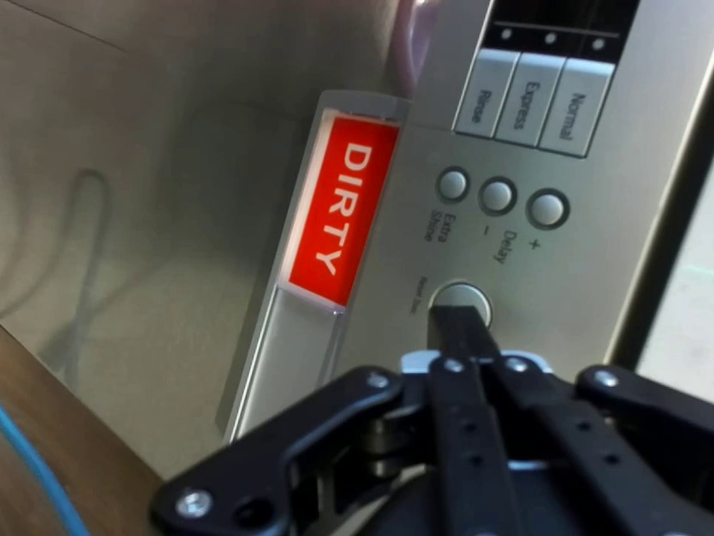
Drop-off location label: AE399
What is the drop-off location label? AE399
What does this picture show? A black gripper is held against the control panel of a silver appliance, with a sliding sign and several buttons in view.
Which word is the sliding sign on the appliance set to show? The sign is set to show DIRTY.
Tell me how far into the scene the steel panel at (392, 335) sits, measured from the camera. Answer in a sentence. The steel panel at (392, 335) sits 20.9 cm from the camera.
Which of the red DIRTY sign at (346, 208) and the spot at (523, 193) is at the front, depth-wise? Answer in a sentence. Weighing the red DIRTY sign at (346, 208) against the spot at (523, 193) for camera distance, the nearer is the spot at (523, 193).
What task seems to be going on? The gripper seems to be pressing a button on the appliance's control panel.
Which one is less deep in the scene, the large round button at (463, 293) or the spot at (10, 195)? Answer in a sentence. Of the two, the large round button at (463, 293) and the spot at (10, 195), the one nearest the camera is the large round button at (463, 293).
